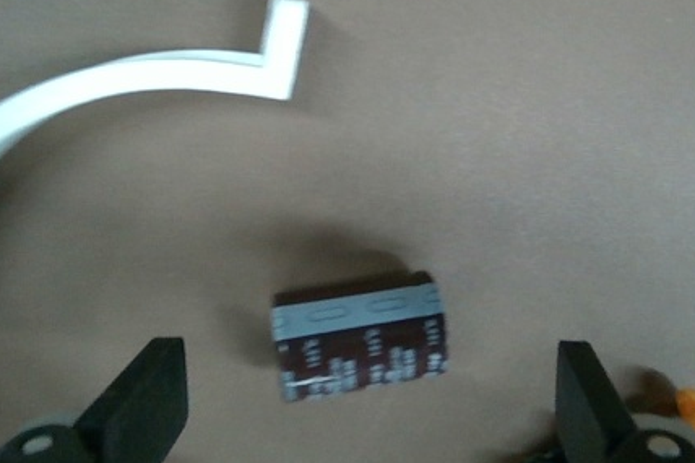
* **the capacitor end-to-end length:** 1.8 inches.
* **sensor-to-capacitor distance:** 6.7 inches.
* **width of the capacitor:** 1.2 inches.
